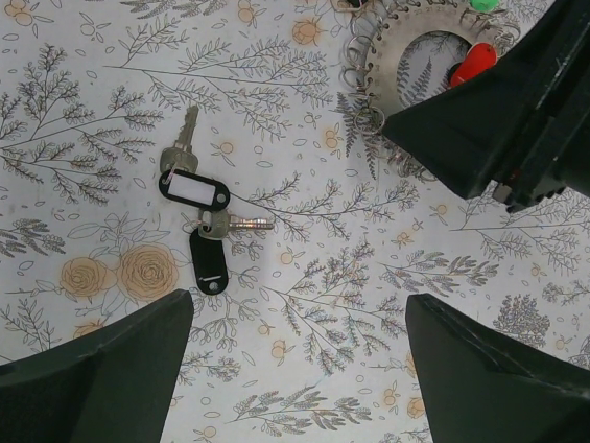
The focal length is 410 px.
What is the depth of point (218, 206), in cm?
28.4
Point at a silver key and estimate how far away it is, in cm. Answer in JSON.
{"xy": [215, 226], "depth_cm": 28.4}
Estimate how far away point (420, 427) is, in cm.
32.9
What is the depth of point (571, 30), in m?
0.163
